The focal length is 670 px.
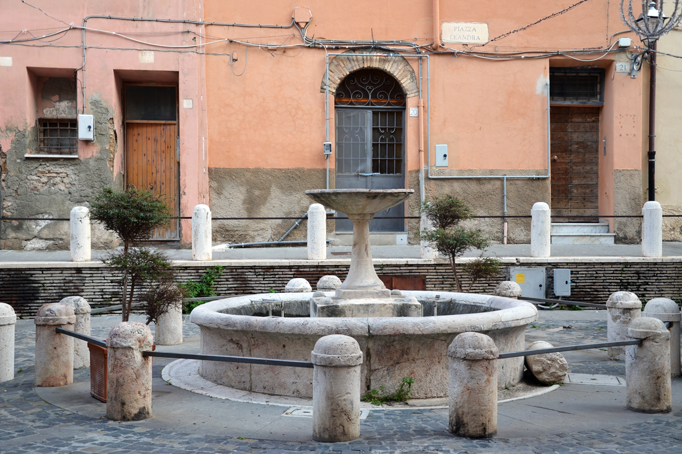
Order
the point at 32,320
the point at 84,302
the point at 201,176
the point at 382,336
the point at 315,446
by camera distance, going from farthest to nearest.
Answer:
the point at 201,176 → the point at 32,320 → the point at 84,302 → the point at 382,336 → the point at 315,446

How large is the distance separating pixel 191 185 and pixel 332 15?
4.71 m

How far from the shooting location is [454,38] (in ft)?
47.5

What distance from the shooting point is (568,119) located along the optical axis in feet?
50.8

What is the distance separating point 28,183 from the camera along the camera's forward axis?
13.1 m

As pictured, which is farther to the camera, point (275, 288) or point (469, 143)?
point (469, 143)

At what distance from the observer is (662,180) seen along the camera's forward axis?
1491 centimetres

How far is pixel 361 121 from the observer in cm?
1475

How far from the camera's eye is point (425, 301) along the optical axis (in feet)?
24.1

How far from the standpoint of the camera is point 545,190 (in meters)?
14.6

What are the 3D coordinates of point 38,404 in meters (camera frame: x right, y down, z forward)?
(-2.40, 1.42, 5.31)

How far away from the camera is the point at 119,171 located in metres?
13.7

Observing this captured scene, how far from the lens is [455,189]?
47.5ft

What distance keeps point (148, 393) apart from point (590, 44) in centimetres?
1303

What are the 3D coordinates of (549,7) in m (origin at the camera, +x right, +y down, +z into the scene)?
(4.57, -4.80, 14.61)

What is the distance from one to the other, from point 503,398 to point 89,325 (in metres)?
4.17

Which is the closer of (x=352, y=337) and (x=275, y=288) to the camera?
(x=352, y=337)

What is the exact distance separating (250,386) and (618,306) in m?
3.98

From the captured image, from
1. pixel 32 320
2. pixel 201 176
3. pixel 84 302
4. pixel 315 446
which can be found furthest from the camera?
pixel 201 176

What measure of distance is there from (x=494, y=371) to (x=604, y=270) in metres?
7.67

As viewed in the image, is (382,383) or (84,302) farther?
(84,302)

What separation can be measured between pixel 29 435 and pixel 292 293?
3.85m

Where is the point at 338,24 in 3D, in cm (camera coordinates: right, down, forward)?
(-5, -431, 1423)
